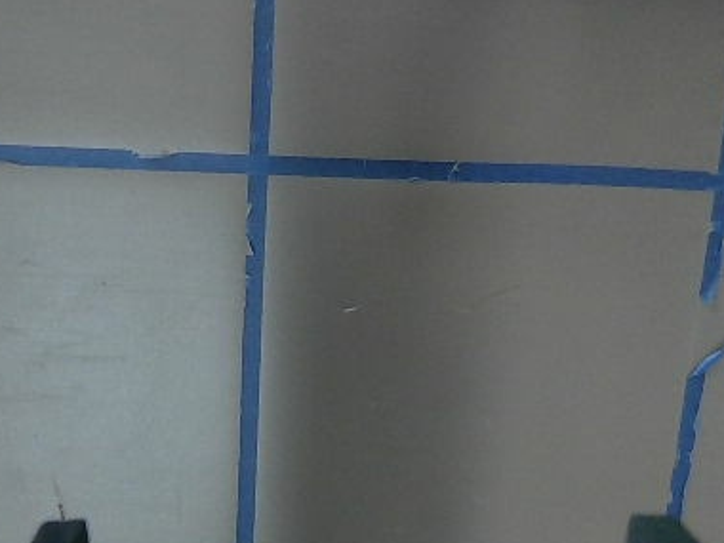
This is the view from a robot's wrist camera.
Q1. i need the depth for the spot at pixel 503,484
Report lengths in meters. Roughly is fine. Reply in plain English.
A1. In camera coordinates, the spot at pixel 503,484 has a depth of 0.49 m.

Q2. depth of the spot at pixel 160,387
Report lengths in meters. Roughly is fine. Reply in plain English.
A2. The range from the camera to the spot at pixel 160,387 is 0.46 m.

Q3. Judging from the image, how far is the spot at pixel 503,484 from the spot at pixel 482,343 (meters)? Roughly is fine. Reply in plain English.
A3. The 3D distance between the spot at pixel 503,484 and the spot at pixel 482,343 comes to 0.08 m.

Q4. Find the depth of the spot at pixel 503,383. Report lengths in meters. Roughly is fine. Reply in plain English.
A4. The distance from the camera to the spot at pixel 503,383 is 0.48 m.

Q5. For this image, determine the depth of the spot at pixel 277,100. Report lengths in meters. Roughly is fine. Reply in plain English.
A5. The range from the camera to the spot at pixel 277,100 is 0.45 m.

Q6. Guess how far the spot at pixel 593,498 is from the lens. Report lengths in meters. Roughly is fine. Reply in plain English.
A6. The spot at pixel 593,498 is at a depth of 0.50 m.

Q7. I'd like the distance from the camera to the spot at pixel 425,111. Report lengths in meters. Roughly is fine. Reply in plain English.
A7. From where the picture was taken, the spot at pixel 425,111 is about 0.45 m away.

